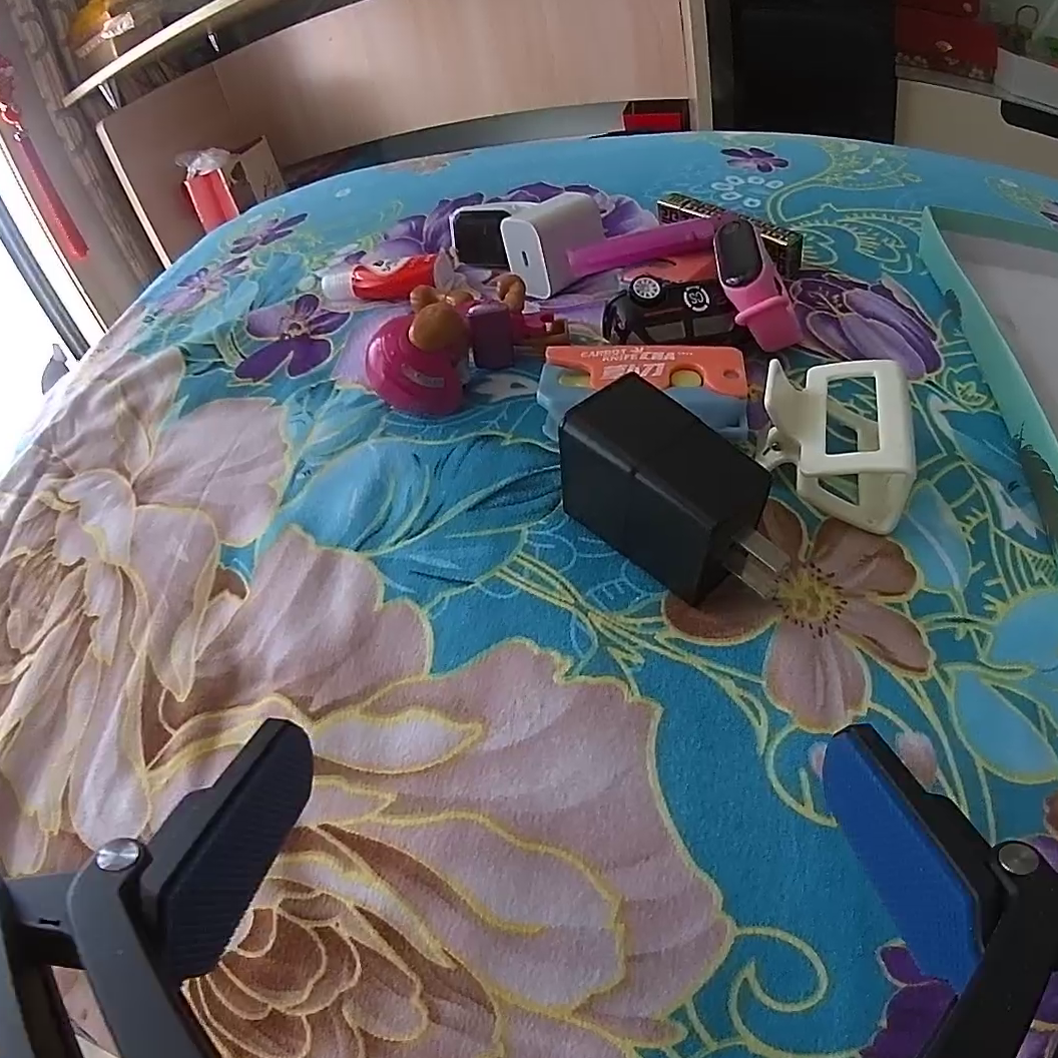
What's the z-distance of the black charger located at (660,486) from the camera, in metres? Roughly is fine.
It's 0.15 m away.

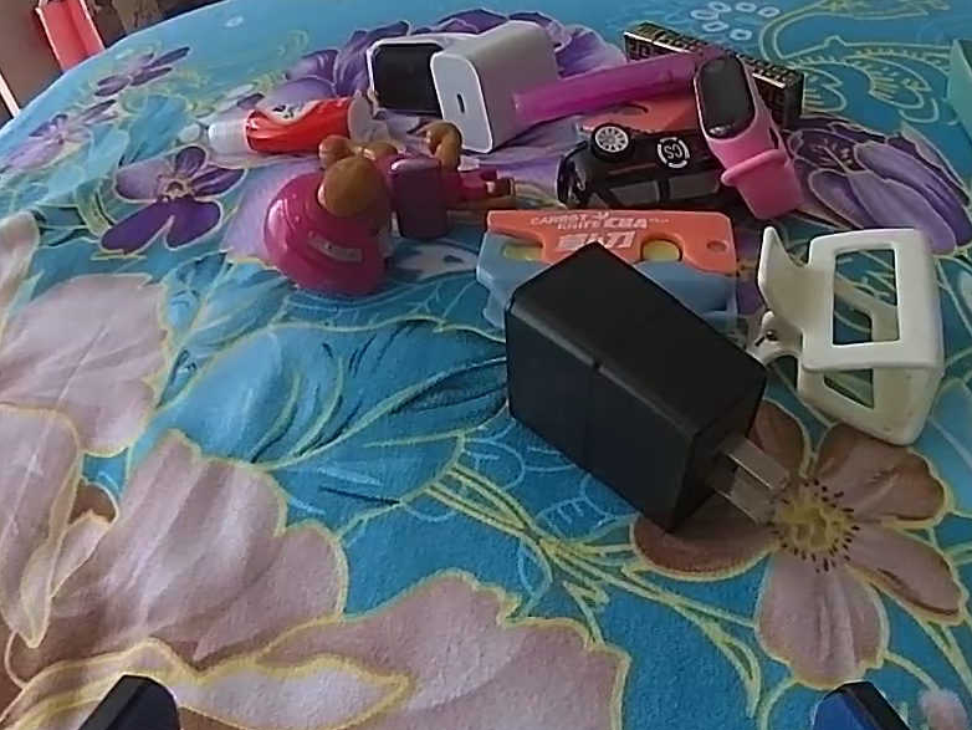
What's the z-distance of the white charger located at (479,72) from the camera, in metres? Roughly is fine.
It's 0.25 m away.

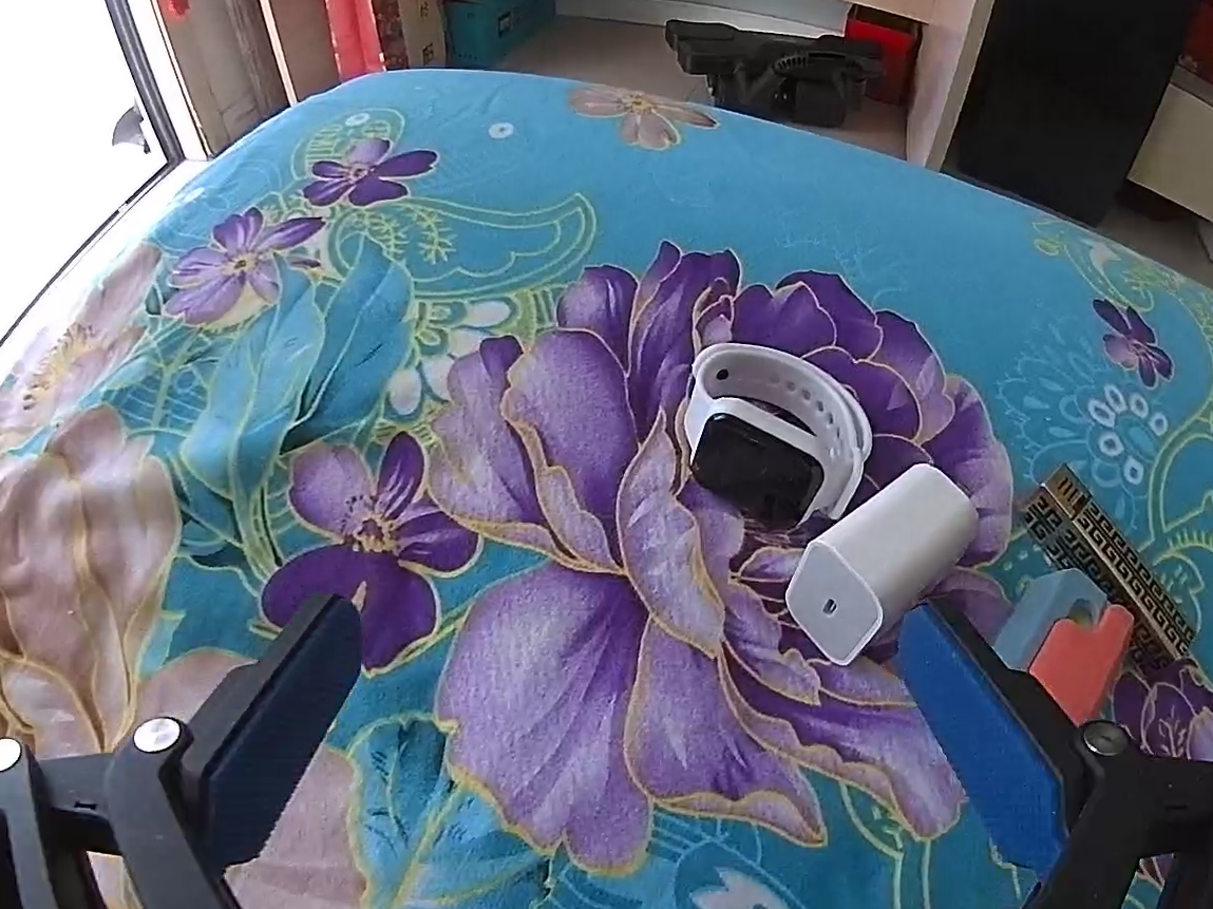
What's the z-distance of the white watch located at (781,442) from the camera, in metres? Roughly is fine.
It's 0.17 m away.

